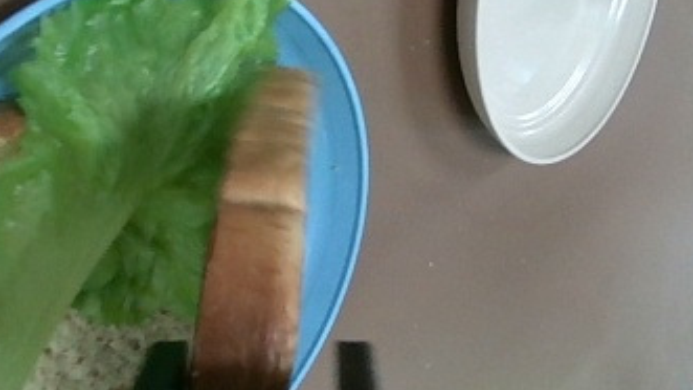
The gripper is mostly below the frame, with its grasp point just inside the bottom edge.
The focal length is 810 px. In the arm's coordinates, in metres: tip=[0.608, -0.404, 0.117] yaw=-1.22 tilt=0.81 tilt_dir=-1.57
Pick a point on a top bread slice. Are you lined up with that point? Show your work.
Top bread slice: at (256, 261)
Spot straight below the gripper: (85, 260)
Error right in the picture ≈ 0.002 m
Error up in the picture ≈ 0.028 m
Picture right, in the arm's axes = (cos(yaw), sin(yaw)) = (cos(-1.22), sin(-1.22)) = (0.344, -0.939)
Picture up, in the arm's axes = (-sin(yaw), cos(yaw)) = (0.939, 0.344)
Move = error right * picture right + error up * picture up = 0.002 * (0.344, -0.939) + 0.028 * (0.939, 0.344) = (0.027, 0.008) m
New position = tip + move = (0.608, -0.404) + (0.027, 0.008) = (0.635, -0.396) m
Length of the move = sqrt(0.027^2 + 0.008^2) = 0.028 m
Lined up (within 0.02 m)? 0.028 >= 0.02, so no
